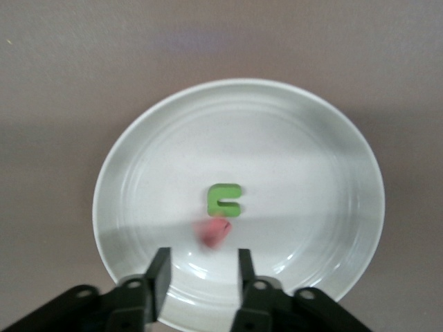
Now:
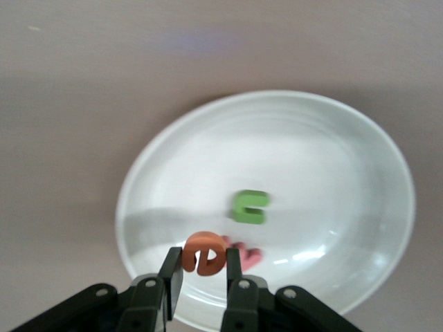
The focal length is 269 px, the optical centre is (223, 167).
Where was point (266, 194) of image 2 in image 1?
[240, 188]
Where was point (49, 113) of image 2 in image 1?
[26, 120]
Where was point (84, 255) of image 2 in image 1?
[66, 262]
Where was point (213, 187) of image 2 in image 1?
[186, 183]
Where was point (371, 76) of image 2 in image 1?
[327, 64]
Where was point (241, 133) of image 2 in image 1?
[207, 127]
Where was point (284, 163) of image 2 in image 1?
[253, 154]
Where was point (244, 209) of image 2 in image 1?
[217, 203]
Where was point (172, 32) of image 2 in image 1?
[134, 36]
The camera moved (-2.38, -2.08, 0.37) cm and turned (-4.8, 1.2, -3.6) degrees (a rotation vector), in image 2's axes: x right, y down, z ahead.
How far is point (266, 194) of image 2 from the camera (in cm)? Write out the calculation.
Same point in image 1: (240, 188)
Lens distortion: small
Without the rotation = (240, 188) rotated by (4.8, -1.2, 3.6) degrees = (234, 166)
Shift in x = 234 - 266 = -32 px
Pixels from centre = 234 - 223 = 11 px
Depth = (focal length * move right - pixels from centre * move ahead) / shift = (269 * (-2.38) - 11 * 0.37) / (-32) = (-640.22 - 4.07) / (-32) = -644.29 / (-32) = 20.1 cm
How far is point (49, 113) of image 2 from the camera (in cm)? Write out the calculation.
Same point in image 1: (26, 120)
Lens distortion: small
Without the rotation = (26, 120) rotated by (4.8, -1.2, 3.6) degrees = (17, 82)
Shift in x = 17 - 49 = -32 px
Pixels from centre = 17 - 223 = -206 px
Depth = (focal length * move right - pixels from centre * move ahead) / shift = (269 * (-2.38) - (-206) * 0.37) / (-32) = (-640.22 - (-76.22)) / (-32) = -564 / (-32) = 17.6 cm
